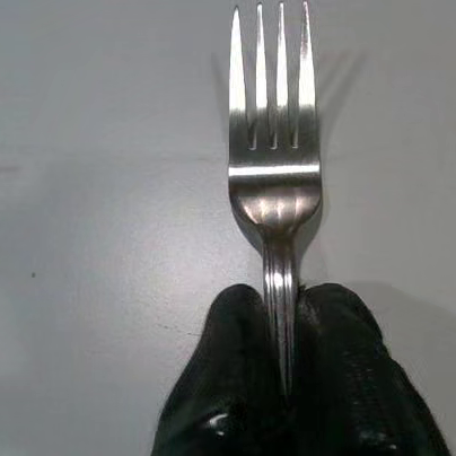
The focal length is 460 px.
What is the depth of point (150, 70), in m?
0.130
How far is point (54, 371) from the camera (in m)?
0.113
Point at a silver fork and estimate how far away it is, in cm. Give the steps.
Location: (275, 183)
Edge pixels: (232, 202), (321, 197)
Size in pixels = √((321 - 232)² + (202 - 197)²) = 89 px
True size ≈ 2.1 cm
Depth = focal length · true size / size in pixels = 460 · 2.1 / 89 = 10.9 cm
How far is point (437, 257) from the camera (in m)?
0.113
